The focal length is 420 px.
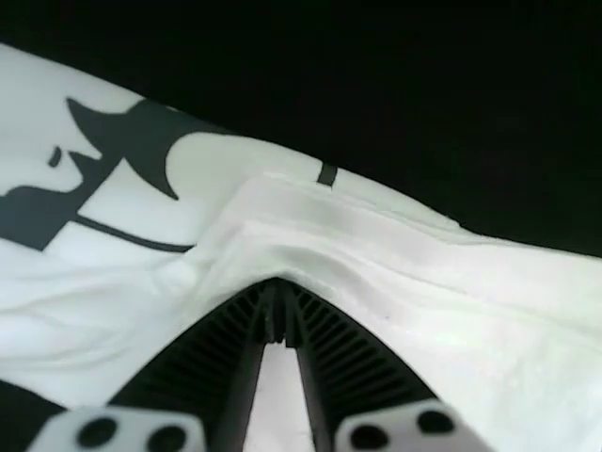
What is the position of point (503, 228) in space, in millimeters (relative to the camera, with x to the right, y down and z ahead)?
(56, 1, 124)

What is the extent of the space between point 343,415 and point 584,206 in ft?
0.312

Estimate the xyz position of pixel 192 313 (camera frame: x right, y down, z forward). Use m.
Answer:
(-0.035, 0.026, 0.125)

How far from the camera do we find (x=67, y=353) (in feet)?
0.414

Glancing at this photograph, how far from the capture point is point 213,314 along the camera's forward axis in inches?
4.29

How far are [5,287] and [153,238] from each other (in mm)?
45

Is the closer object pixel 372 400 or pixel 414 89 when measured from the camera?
pixel 372 400

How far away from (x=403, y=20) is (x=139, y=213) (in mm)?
87

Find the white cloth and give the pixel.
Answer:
(358, 244)

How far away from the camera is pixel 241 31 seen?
0.109m

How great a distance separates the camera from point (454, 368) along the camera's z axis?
0.135 metres

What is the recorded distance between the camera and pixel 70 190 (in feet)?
0.378

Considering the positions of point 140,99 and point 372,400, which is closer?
point 372,400

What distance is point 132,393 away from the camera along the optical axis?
0.084 meters

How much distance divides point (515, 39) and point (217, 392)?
0.112 metres

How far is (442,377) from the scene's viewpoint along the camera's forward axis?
0.135m

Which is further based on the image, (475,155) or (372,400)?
(475,155)

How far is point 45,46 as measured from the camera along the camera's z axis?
0.108 metres
